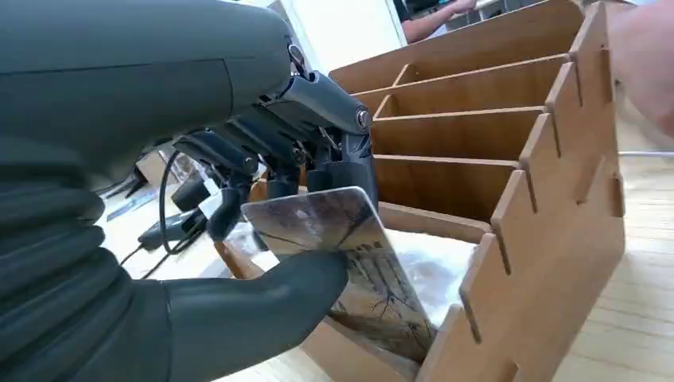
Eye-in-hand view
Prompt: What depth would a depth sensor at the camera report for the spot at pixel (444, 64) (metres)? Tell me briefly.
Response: Approximately 0.211m.

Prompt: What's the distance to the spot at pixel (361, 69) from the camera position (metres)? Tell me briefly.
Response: Around 0.256m.

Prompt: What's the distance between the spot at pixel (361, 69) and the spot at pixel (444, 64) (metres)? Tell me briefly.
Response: ~0.068m

